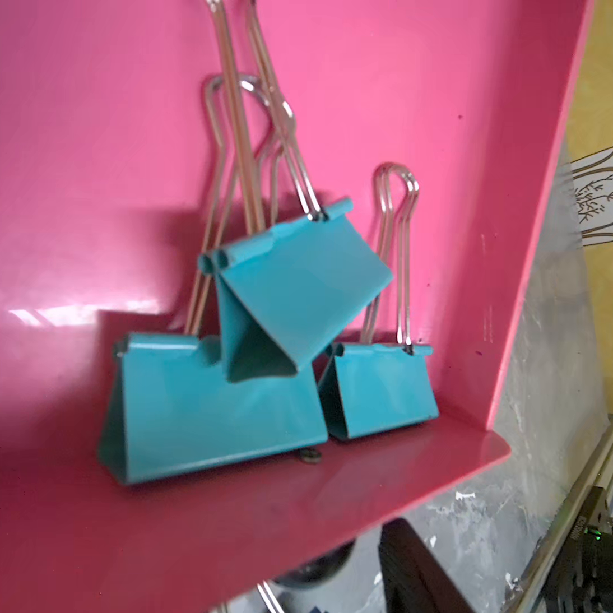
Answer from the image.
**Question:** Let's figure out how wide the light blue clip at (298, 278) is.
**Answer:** 2.6 centimeters.

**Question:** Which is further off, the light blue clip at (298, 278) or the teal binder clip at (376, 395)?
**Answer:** The teal binder clip.

